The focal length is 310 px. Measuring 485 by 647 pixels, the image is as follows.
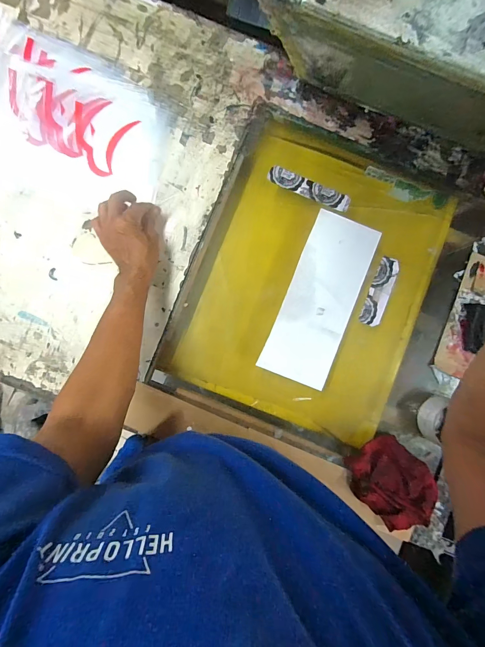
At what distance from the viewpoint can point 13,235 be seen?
527mm

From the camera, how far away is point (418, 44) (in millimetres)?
157

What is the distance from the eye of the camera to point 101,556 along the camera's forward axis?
17.8cm

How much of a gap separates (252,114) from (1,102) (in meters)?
0.42

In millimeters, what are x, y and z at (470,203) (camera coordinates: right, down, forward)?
(418, -219, 566)

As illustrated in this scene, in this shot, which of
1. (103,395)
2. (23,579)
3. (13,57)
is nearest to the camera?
(23,579)

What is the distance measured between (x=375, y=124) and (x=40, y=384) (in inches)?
28.84

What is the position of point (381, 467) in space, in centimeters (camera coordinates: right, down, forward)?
(23.1, 24.0, 51.5)

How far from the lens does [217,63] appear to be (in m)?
0.54

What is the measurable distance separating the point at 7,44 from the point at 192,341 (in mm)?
569

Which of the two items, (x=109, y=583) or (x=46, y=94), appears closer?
(x=109, y=583)

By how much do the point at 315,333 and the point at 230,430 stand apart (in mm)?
223

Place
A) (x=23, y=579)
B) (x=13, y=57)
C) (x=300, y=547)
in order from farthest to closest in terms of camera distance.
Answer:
1. (x=13, y=57)
2. (x=300, y=547)
3. (x=23, y=579)

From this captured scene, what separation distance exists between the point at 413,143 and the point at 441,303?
28.6cm

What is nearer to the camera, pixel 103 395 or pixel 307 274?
pixel 103 395

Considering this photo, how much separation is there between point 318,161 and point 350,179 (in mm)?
69

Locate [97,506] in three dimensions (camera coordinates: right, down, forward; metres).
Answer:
(-0.107, 0.135, 0.228)

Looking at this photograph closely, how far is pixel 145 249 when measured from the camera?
467 mm

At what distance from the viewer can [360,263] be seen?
21.08 inches

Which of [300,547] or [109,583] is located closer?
[109,583]

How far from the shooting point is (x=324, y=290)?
0.54 m

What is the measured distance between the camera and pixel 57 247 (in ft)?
1.73

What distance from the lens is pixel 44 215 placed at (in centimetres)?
52.8
